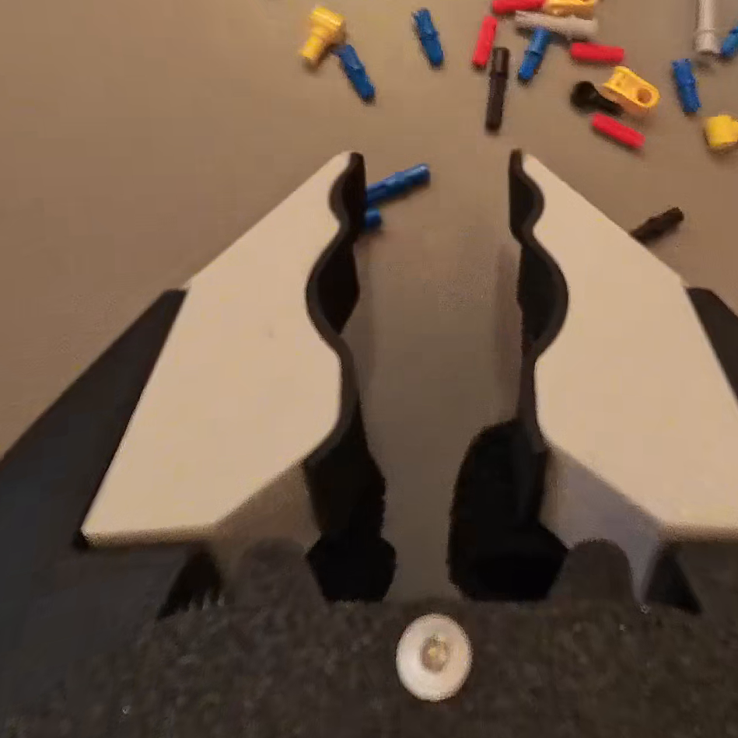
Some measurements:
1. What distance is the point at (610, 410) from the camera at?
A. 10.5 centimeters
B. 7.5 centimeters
B. 7.5 centimeters
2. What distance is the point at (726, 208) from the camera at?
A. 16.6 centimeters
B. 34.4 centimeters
A. 16.6 centimeters
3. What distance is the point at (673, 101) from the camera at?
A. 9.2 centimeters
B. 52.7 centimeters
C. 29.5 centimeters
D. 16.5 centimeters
D. 16.5 centimeters
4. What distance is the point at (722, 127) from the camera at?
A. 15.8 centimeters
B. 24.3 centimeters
A. 15.8 centimeters
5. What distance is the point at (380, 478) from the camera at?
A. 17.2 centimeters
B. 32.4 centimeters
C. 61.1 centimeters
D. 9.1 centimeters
A. 17.2 centimeters
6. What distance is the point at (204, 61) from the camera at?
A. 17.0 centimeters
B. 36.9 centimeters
A. 17.0 centimeters
